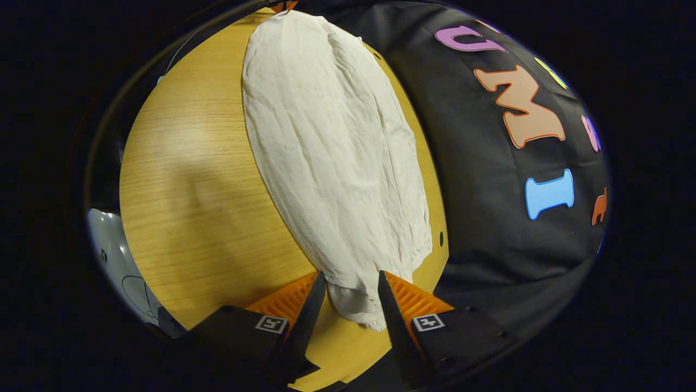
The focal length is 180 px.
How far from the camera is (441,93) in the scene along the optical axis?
0.49 m

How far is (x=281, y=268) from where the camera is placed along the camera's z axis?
0.12 m

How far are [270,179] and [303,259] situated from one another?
0.08 meters

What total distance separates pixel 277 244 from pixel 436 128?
2.180 ft

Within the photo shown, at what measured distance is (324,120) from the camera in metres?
0.17

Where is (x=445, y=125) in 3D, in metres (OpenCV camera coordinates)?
(0.352, -0.310, 0.513)

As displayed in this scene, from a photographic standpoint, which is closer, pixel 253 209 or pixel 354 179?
pixel 253 209

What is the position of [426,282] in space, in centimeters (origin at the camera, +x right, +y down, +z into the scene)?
(20.1, 24.1, 37.3)

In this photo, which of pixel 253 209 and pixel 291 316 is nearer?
pixel 291 316

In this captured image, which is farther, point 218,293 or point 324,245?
point 324,245

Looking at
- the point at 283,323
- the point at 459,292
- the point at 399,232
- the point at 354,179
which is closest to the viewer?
the point at 283,323

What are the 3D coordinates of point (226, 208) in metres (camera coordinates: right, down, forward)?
(-0.082, 0.006, 0.096)

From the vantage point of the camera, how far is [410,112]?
0.50 m

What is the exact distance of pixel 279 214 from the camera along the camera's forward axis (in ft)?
0.42

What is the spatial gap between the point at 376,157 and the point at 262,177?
0.514ft

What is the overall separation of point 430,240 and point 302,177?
34.0cm

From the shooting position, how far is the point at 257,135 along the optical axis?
115 mm

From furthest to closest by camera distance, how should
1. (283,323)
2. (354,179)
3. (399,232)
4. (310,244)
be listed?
(399,232), (354,179), (310,244), (283,323)

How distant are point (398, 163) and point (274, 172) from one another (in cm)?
22.4

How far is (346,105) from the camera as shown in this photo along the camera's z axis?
206 mm

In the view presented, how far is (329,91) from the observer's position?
18.1 centimetres

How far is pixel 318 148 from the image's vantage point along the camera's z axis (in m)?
0.15

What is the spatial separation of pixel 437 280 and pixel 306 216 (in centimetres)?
54.1
